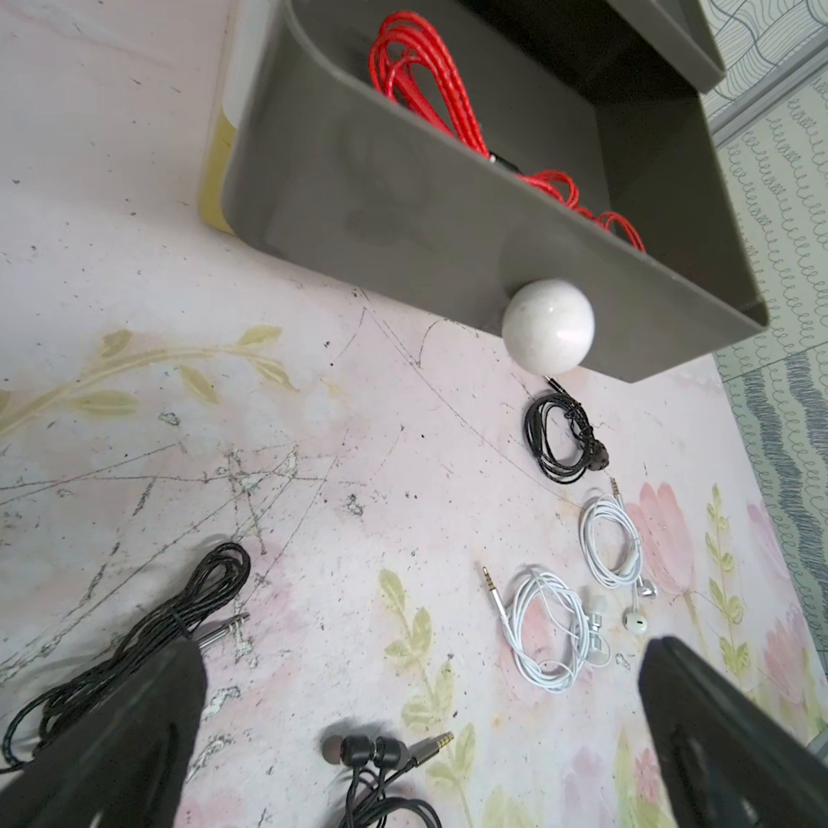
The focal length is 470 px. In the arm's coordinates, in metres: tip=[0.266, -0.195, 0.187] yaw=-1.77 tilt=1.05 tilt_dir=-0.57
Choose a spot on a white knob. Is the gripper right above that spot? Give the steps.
White knob: pixel (548, 327)
Going straight down, the gripper lands at: (234, 662)
Error right in the picture ~ 0.037 m
Error up in the picture ~ 0.085 m
Picture right, in the arm's axes = (cos(yaw), sin(yaw)) = (cos(-1.77), sin(-1.77)) = (-0.198, -0.980)
Picture up, in the arm's axes = (-sin(yaw), cos(yaw)) = (0.980, -0.198)
Move = error right * picture right + error up * picture up = 0.037 * (-0.198, -0.980) + 0.085 * (0.980, -0.198) = (0.076, -0.053) m
Goal = tip + move = (0.266, -0.195) + (0.076, -0.053) = (0.342, -0.248) m
Length of the move = sqrt(0.076**2 + (-0.053)**2) = 0.093 m
Lined up (within 0.02 m)? 0.093 >= 0.02, so no
